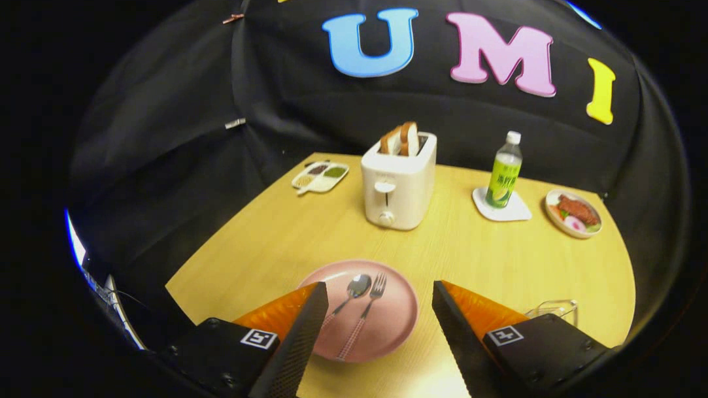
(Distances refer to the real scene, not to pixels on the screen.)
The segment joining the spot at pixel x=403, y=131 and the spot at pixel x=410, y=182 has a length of fourteen centimetres.
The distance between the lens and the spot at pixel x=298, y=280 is thirty-seven centimetres.
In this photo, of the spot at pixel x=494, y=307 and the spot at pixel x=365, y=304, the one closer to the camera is the spot at pixel x=494, y=307.
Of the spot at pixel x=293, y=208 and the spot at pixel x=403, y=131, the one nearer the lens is the spot at pixel x=403, y=131.
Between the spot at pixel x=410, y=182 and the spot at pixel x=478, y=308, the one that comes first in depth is the spot at pixel x=478, y=308.
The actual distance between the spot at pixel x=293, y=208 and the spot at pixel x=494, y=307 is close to fifty-five centimetres.
